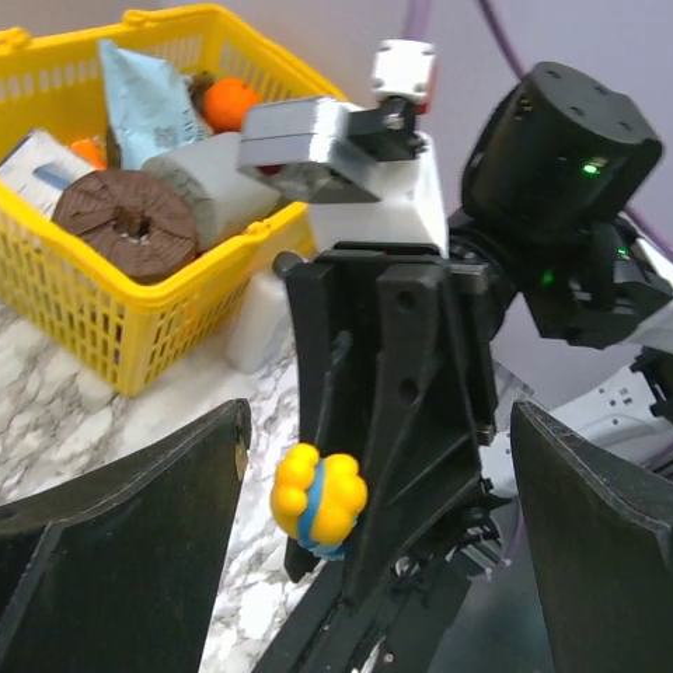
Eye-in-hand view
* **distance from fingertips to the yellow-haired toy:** 67 mm
